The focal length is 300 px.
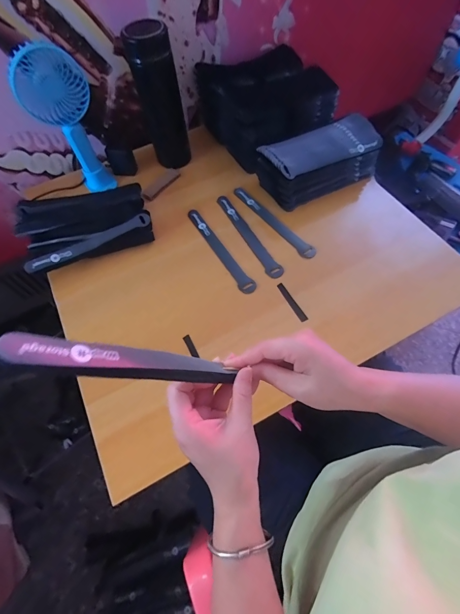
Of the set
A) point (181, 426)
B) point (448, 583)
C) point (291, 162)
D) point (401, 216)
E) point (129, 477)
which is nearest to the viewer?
point (448, 583)

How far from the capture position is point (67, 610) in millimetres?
687

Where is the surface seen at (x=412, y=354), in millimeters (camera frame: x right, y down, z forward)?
(593, 155, 985)

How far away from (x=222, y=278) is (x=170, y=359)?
0.26 metres

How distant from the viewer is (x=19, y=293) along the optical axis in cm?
96.9

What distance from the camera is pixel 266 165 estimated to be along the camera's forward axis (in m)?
0.52

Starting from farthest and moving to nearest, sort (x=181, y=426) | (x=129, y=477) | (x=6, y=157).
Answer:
(x=6, y=157) > (x=129, y=477) > (x=181, y=426)

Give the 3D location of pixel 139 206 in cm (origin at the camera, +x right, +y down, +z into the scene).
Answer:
(-16.4, -18.3, 54.8)

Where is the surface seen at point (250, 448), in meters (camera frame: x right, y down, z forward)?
(0.018, 0.123, 0.264)

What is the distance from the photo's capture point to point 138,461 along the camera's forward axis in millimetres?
367

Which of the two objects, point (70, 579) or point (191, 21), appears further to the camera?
point (70, 579)

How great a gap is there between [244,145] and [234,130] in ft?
0.11

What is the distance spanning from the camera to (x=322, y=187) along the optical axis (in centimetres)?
55.4

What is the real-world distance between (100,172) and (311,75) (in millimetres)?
462

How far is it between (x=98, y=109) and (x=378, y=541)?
2.589 feet

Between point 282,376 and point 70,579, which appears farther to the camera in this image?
point 70,579

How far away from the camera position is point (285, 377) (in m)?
0.28

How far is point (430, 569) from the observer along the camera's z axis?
0.602 feet

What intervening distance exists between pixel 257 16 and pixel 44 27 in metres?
0.44

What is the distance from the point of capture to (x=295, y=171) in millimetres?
492

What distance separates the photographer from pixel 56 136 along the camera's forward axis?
2.026 feet

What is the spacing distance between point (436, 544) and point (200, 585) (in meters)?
0.25
